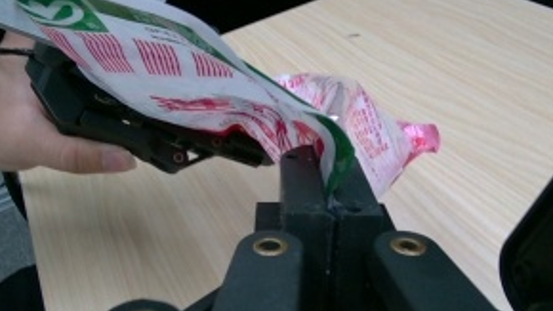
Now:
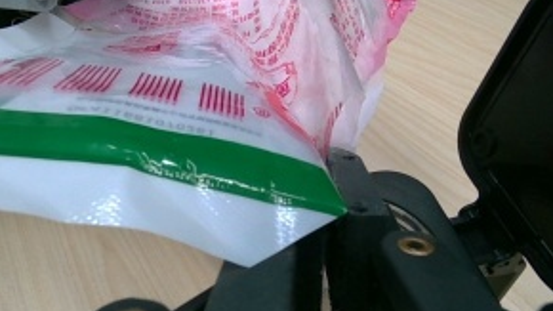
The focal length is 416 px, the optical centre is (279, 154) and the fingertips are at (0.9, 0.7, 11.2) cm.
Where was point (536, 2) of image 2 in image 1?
out of view
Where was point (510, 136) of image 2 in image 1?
[549, 274]
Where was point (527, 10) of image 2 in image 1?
out of view
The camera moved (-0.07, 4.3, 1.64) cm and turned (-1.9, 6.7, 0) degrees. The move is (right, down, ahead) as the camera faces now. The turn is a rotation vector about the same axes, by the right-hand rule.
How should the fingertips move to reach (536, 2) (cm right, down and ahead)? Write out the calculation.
Same point in image 1: out of view, so can't triangulate
Depth by eye ≈ 11.8 cm
Right of the camera = (x - centre x) * depth / focal length = (536 - 279) * 11.8 / 416 = 7.3 cm
Down from the camera = (y - centre y) * depth / focal length = (2 - 154) * 11.8 / 416 = -4.3 cm
From the fingertips = (right, down, depth) - fingertips = (7.3, -4.3, 11.8) - (0.9, 0.7, 11.2) = (6.4, -5.0, 0.6) cm
Would closing now pinch that exact spot? no
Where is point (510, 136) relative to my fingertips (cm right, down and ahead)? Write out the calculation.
Same point in image 1: (549, 274)
Lens distortion: small
Corrected for the turn = (549, 274) rotated by (1.9, -6.7, 0) degrees = (483, 252)
Disparity in y = 252 - 136 = 116 px
Pixels from centre = 252 - 154 = 98 px
Depth = (focal length * move down - pixels from centre * move ahead) / disparity = (416 * 4.3 - 98 * 1.64) / 116 = (1788.8 - 160.72) / 116 = 1628.08 / 116 = 14.0 cm
Right of the camera = (x - centre x) * depth / focal length = (510 - 279) * 14.0 / 416 = 7.8 cm
Down from the camera = (y - centre y) * depth / focal length = (136 - 154) * 14.0 / 416 = -0.6 cm
From the fingertips = (right, down, depth) - fingertips = (7.8, -0.6, 14.0) - (0.9, 0.7, 11.2) = (6.9, -1.3, 2.8) cm
Would closing now pinch that exact spot? no
